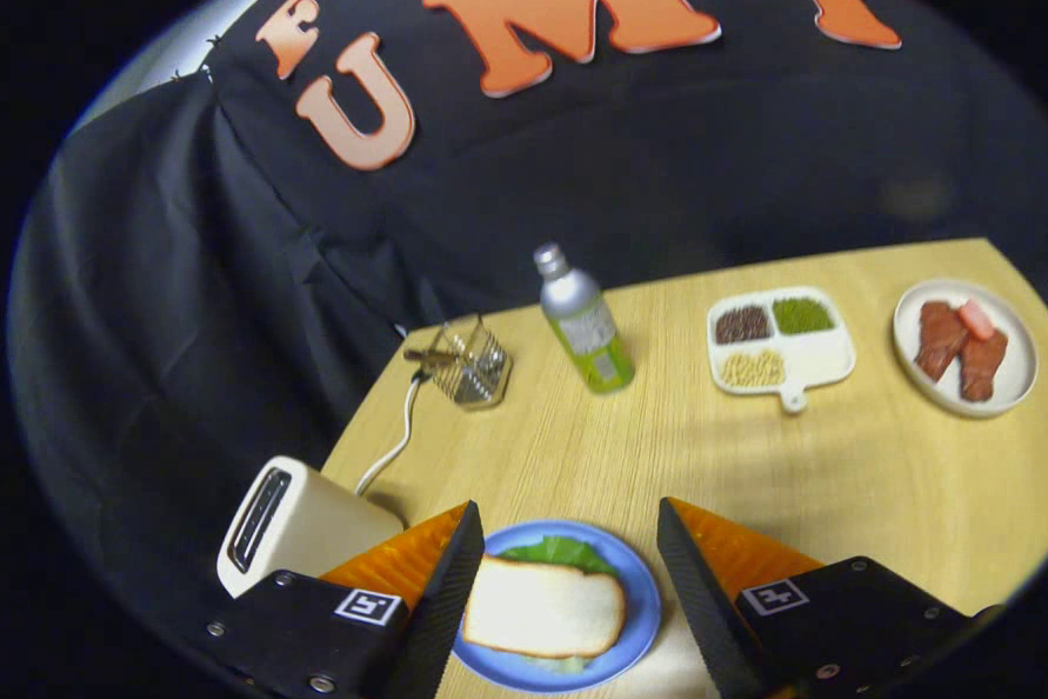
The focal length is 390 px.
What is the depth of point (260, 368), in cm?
75.1
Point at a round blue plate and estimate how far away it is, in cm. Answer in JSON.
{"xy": [643, 596], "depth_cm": 22.9}
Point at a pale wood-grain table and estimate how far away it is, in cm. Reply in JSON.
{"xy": [861, 478], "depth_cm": 23.2}
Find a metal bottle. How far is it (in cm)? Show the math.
Position in the image: (583, 324)
Endpoints: (555, 331), (605, 303)
Apparent size = √((605 − 555)² + (331 − 303)²) = 57 px
Real size ≈ 5.8 cm
Distance from the camera = focal length × real size ÷ apparent size = 390 × 5.8 ÷ 57 = 39.7 cm
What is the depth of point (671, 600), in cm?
23.3
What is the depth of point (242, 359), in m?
0.706
